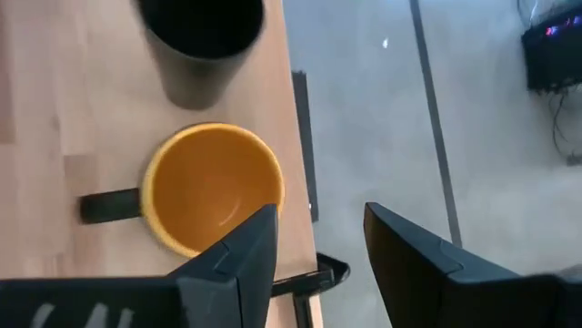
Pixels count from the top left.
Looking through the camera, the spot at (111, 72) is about 27.0 centimeters away.
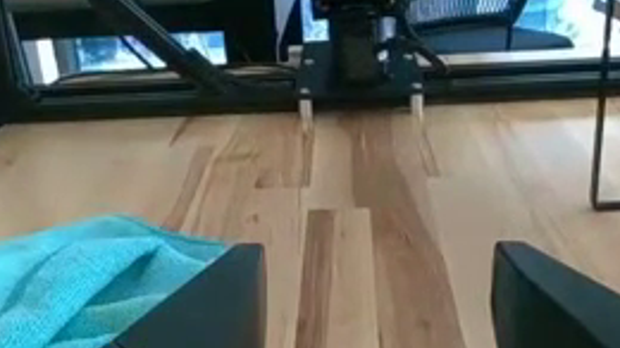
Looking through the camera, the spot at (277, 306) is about 45.4 centimeters away.
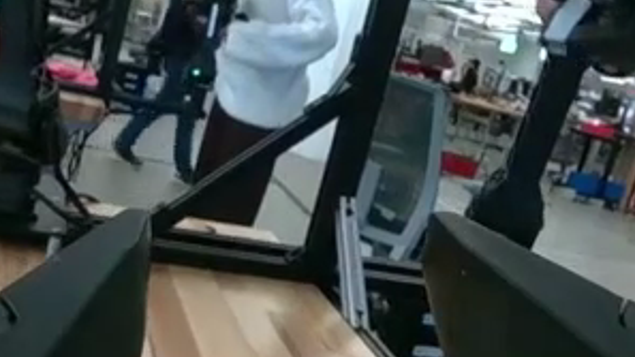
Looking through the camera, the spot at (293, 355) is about 64.2 centimeters away.
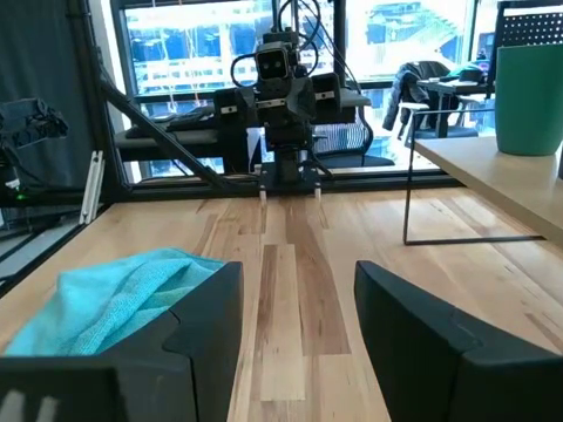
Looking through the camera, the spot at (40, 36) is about 277.5 centimeters away.
